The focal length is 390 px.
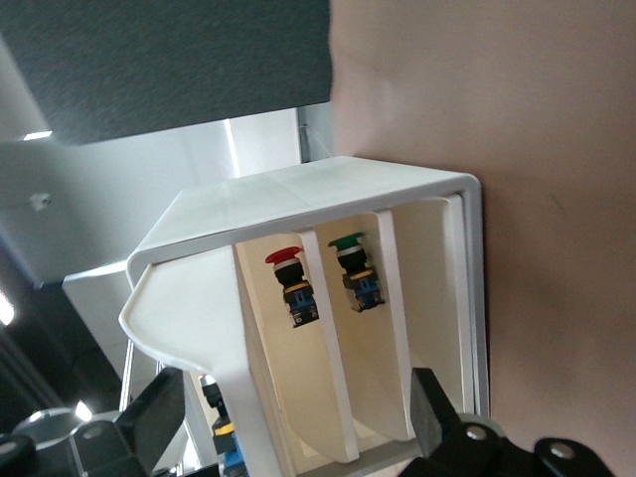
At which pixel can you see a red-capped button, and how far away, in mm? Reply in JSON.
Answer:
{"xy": [291, 282], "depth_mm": 384}

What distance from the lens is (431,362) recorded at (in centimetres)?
45.5

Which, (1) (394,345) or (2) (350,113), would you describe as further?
(2) (350,113)

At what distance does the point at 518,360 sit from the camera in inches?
13.47

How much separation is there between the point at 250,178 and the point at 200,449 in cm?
35.2

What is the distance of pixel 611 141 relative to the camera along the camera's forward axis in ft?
0.707

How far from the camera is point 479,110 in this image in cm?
31.8

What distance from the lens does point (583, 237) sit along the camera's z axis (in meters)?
0.247

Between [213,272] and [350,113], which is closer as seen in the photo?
[213,272]

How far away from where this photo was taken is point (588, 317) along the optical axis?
257 millimetres

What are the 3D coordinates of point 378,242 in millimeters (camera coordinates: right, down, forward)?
(54, 0, 367)

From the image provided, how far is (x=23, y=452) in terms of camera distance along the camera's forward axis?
9.6 cm

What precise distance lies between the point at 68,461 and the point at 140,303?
157mm

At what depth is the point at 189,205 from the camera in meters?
0.437

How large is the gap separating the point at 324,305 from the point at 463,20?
0.262m

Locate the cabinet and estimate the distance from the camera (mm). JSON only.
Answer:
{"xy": [328, 194], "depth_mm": 345}

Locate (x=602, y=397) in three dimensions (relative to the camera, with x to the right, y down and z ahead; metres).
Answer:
(0.192, 0.105, 0.261)

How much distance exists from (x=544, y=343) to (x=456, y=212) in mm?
126

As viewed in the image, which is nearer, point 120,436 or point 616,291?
point 120,436
